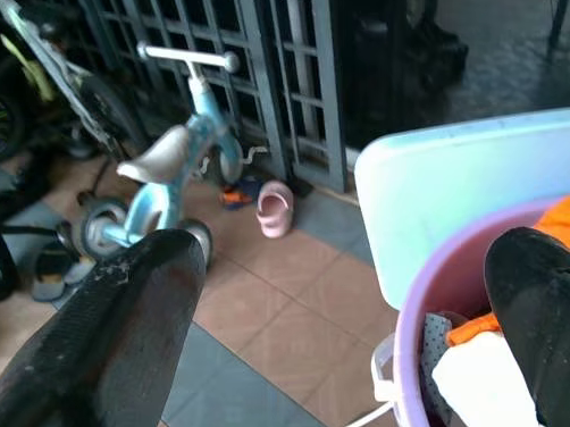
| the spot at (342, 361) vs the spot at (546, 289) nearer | The spot at (546, 289). |
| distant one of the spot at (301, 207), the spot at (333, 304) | The spot at (301, 207). |
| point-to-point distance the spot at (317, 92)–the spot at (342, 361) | 657mm. |
